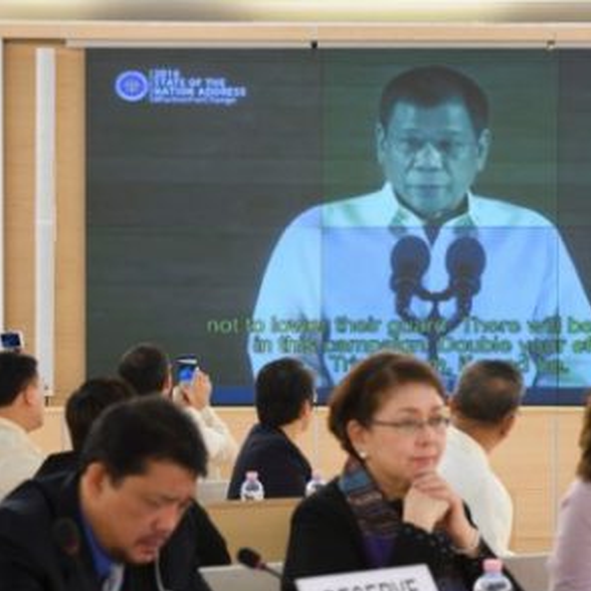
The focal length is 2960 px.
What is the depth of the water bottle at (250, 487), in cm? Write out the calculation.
Opposite edges: (252, 470), (252, 501)
True span ≈ 11.0 cm
Apparent span = 501 − 470 = 31 px
Depth = focal length × true span / apparent span = 2960 × 11.0 / 31 = 1050.3 cm
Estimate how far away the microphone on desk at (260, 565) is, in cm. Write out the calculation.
Opposite edges: (236, 554), (281, 574)
True span ≈ 9.5 cm
Apparent span = √((281 − 236)² + (574 − 554)²) = 49 px
Depth = focal length × true span / apparent span = 2960 × 9.5 / 49 = 573.9 cm
